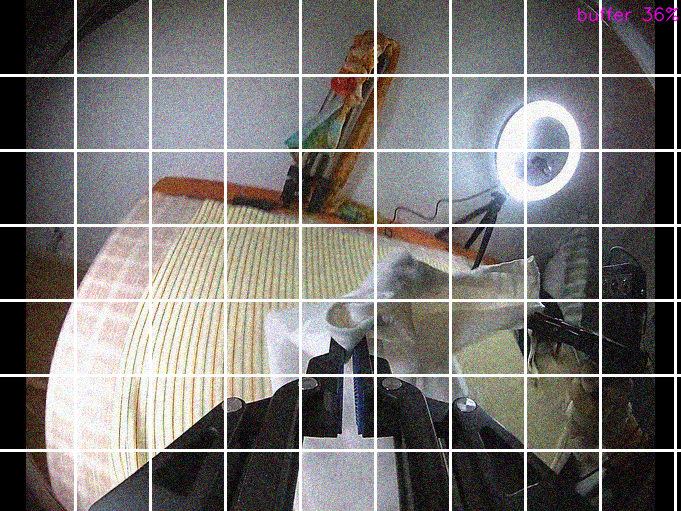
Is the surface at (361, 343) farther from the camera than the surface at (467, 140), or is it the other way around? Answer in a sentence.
The surface at (467, 140) is deeper.

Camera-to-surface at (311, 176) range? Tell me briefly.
Depth: 14.9 inches.

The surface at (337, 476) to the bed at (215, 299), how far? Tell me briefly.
Around 8.3 inches.

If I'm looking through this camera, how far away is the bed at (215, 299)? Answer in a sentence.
The depth is 9.0 inches.

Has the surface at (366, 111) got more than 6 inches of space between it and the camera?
yes

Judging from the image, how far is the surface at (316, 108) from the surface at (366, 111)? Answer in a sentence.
They're about 3.3 inches apart.

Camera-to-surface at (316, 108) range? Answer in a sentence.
I'd say 13.1 inches.

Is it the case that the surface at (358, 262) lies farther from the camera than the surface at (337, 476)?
yes

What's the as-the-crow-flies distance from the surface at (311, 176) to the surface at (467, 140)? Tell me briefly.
Roughly 13.1 inches.

